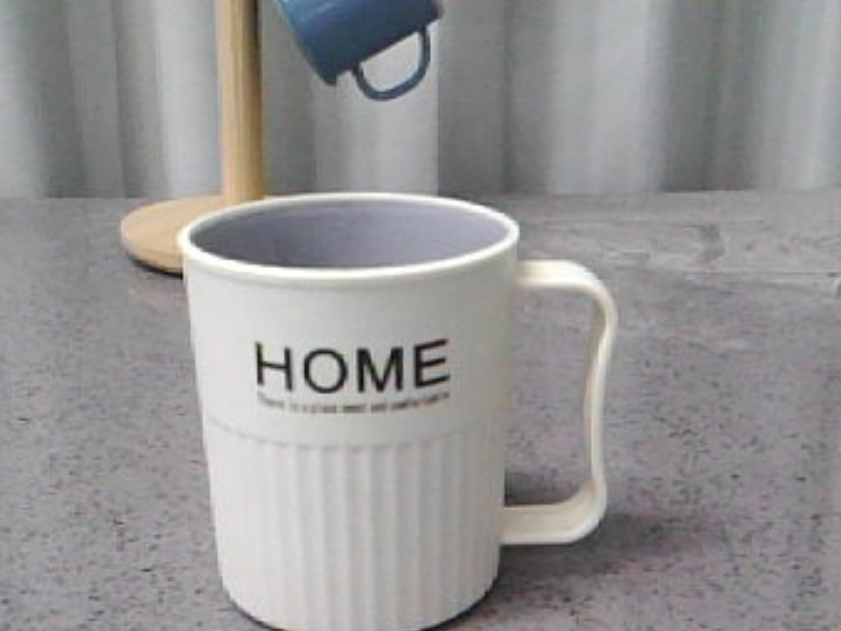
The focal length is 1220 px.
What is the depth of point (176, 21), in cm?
72.5
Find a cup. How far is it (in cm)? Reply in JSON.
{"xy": [350, 313], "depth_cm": 26.5}
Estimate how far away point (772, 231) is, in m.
0.682
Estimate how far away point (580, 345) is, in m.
0.508
